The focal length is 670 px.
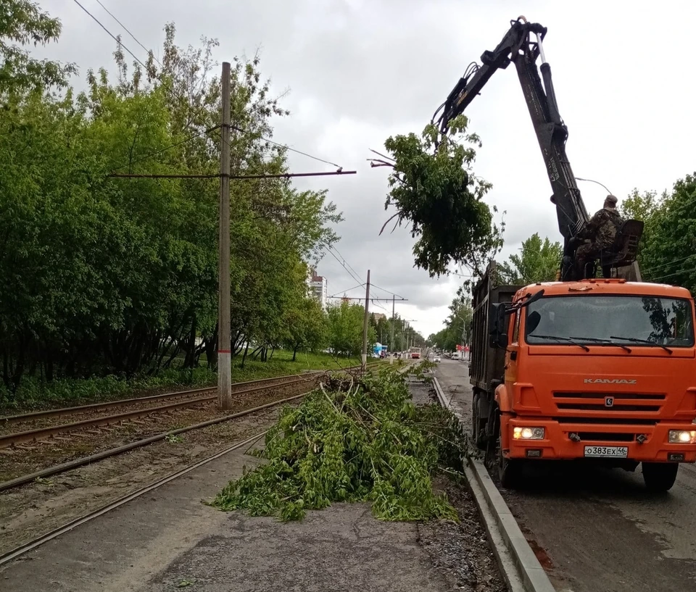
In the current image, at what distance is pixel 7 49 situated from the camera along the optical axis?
12977 millimetres

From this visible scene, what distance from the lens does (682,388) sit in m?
7.72

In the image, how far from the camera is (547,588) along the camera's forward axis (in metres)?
4.72

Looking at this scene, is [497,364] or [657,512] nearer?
[657,512]

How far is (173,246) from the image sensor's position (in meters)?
22.9

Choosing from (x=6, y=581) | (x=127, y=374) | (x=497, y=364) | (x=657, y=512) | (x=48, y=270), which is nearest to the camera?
(x=6, y=581)

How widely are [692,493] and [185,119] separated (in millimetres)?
24251

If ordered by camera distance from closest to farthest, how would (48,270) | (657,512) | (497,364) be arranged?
(657,512) < (497,364) < (48,270)

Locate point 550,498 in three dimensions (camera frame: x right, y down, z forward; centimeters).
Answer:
(252, 252, 838)

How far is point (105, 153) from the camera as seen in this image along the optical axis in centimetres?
2106

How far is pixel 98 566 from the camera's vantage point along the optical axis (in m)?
5.51

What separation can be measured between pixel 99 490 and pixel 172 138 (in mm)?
16262

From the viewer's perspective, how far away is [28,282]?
16.8 metres

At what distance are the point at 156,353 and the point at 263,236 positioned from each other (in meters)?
7.80

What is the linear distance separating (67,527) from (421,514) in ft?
11.7

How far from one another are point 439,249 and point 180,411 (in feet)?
28.0

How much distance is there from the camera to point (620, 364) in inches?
306

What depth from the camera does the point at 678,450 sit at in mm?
7680

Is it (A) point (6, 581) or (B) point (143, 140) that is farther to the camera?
(B) point (143, 140)

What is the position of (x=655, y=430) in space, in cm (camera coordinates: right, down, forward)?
(350, 154, 768)

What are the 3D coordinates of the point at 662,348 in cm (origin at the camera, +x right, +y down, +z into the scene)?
(366, 62, 784)

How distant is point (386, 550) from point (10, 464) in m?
6.48

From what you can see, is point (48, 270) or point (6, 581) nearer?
point (6, 581)
